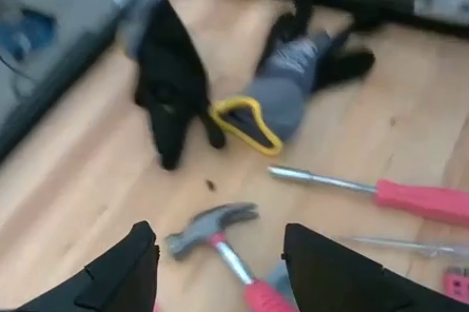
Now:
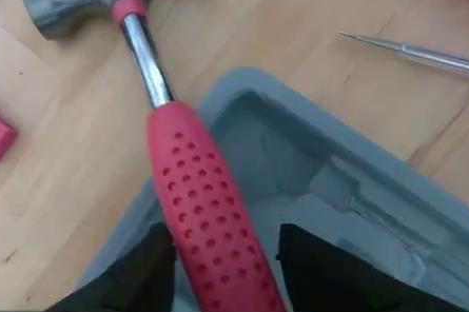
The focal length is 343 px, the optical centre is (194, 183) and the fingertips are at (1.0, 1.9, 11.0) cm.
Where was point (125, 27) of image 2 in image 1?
[218, 248]
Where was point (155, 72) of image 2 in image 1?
[237, 269]
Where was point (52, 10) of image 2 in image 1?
[180, 245]
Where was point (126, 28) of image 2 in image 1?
[219, 248]
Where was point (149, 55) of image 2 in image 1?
[236, 260]
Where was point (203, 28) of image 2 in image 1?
[254, 240]
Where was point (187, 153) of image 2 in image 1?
[270, 303]
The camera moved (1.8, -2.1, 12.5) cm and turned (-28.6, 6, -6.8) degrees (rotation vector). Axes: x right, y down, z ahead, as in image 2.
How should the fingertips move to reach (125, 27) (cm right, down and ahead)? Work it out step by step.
Match in image 1: (218, 248)
Lens distortion: small
Corrected for the turn = (218, 248) rotated by (28.6, -6, 6.8) degrees = (184, 73)
Parallax in x = 184 - 125 = 59 px
Pixels from centre = 184 - 194 = -10 px
Depth = (focal length × move right - pixels from centre × move ahead) / parallax = (343 × 1.8 - (-10) × 12.5) / 59 = (617.4 - (-125)) / 59 = 742.4 / 59 = 12.6 cm
Right of the camera = (x - centre x) × depth / focal length = (125 - 194) × 12.6 / 343 = -2.5 cm
Down from the camera = (y - centre y) × depth / focal length = (27 - 183) × 12.6 / 343 = -5.7 cm
From the fingertips = (right, down, depth) - fingertips = (-2.5, -5.7, 12.6) - (1.0, 1.9, 11.0) = (-3.5, -7.6, 1.6) cm
Between the fingers? no
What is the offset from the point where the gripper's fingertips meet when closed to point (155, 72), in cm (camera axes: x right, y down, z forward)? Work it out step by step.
Match in image 1: (237, 269)
Lens distortion: small
Corrected for the turn = (237, 269) rotated by (28.6, -6, 6.8) degrees = (200, 97)
Parallax in x = 200 - 155 = 45 px
Pixels from centre = 200 - 194 = 6 px
Depth = (focal length × move right - pixels from centre × move ahead) / parallax = (343 × 1.8 - 6 × 12.5) / 45 = (617.4 - 75) / 45 = 542.4 / 45 = 12.1 cm
Right of the camera = (x - centre x) × depth / focal length = (155 - 194) × 12.1 / 343 = -1.4 cm
Down from the camera = (y - centre y) × depth / focal length = (72 - 183) × 12.1 / 343 = -3.9 cm
From the fingertips = (right, down, depth) - fingertips = (-1.4, -3.9, 12.1) - (1.0, 1.9, 11.0) = (-2.4, -5.8, 1.1) cm
Between the fingers? no
